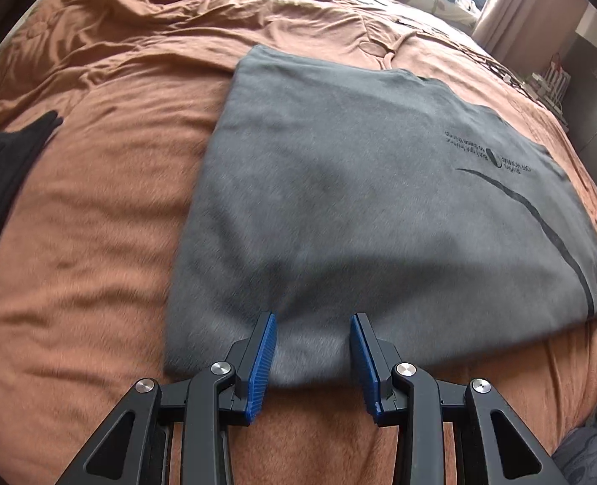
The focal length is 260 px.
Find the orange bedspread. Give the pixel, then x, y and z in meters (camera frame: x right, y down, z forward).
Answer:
(89, 221), at (-0.130, -0.014, 0.122)

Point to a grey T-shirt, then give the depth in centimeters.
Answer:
(371,195), 15.0 centimeters

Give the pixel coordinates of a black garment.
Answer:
(1, 170)

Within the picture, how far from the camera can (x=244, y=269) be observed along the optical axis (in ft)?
0.384

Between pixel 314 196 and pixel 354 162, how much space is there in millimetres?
44

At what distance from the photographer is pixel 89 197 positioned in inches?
5.10

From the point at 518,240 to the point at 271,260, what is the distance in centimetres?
20.2

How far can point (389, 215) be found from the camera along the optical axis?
143 mm

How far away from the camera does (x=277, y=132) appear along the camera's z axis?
0.168 metres

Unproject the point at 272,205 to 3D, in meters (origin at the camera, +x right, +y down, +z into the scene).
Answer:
(-0.014, -0.019, 0.137)

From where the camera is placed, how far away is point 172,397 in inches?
2.51

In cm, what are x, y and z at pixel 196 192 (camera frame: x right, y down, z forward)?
(-5.7, -2.8, 13.4)

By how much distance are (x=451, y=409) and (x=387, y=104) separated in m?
0.247

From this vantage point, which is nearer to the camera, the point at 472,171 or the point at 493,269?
the point at 493,269

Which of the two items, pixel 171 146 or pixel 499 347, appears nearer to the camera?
pixel 499 347

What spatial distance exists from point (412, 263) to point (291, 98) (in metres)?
0.161

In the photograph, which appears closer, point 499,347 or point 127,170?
point 499,347

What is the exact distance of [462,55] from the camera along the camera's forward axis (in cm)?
44.7

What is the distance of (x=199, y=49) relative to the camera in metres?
0.265

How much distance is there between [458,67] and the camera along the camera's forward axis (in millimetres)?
378
